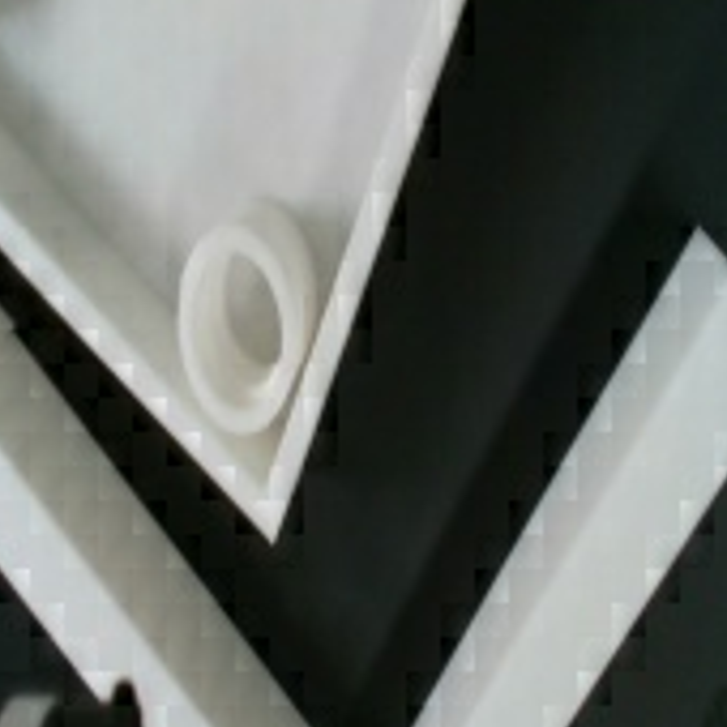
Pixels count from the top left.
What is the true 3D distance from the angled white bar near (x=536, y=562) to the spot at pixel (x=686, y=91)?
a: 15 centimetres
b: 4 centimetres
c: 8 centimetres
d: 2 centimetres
c: 8 centimetres
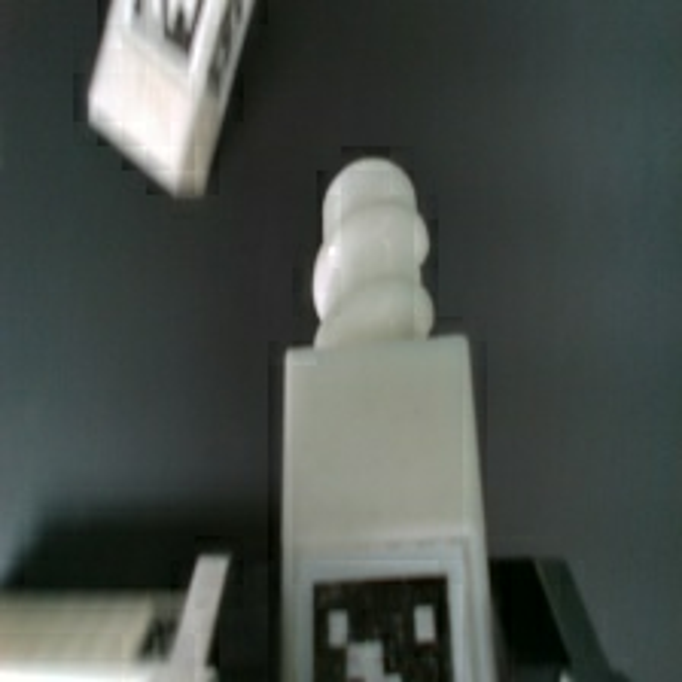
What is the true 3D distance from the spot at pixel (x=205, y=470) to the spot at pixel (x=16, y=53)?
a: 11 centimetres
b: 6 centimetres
a: 11 centimetres
